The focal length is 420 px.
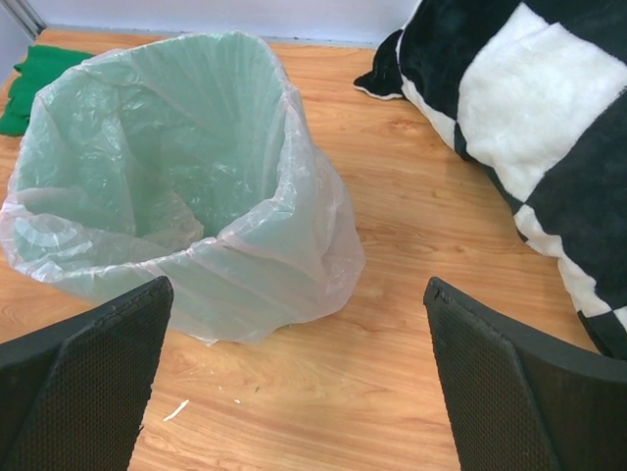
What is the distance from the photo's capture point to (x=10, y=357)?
78mm

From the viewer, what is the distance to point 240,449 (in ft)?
1.475

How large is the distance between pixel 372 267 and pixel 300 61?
15.15 inches

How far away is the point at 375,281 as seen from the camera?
1.682 feet

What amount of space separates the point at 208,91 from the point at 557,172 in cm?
33.5

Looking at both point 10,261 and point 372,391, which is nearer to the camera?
point 10,261

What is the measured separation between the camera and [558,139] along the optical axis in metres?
0.367

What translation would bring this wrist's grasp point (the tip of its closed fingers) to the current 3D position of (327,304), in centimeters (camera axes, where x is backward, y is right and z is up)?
(-26.3, 2.0, -4.9)

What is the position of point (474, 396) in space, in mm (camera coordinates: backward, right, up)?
(-104, 40, -40)

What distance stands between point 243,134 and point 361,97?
0.892ft

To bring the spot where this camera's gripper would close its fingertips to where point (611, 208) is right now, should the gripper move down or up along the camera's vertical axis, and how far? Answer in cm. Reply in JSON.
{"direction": "up", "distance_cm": 4.0}

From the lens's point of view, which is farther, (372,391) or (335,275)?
(372,391)

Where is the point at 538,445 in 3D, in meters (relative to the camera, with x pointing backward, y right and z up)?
(-0.075, 0.040, -0.038)

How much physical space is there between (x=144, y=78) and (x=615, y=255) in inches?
17.07

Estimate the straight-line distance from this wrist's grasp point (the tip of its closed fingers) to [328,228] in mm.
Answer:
174

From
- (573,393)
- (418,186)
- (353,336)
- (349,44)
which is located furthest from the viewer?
(349,44)

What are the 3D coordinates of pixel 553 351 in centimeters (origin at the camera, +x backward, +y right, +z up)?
(-8.3, 4.8, -2.3)

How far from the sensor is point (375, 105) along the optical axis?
2.074 ft

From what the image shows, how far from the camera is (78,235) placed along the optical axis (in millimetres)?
310

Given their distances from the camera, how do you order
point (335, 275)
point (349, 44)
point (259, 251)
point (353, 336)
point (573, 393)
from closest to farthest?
1. point (573, 393)
2. point (259, 251)
3. point (335, 275)
4. point (353, 336)
5. point (349, 44)

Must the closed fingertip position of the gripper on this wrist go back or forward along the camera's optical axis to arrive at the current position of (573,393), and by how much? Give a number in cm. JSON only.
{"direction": "back", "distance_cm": 8.4}

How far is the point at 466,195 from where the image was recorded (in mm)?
545

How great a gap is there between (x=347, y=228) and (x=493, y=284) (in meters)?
0.235

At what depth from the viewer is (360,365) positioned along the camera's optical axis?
0.472 metres

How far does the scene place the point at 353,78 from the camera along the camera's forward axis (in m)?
0.663

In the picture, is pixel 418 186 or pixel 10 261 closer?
pixel 10 261

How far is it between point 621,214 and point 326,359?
316 millimetres
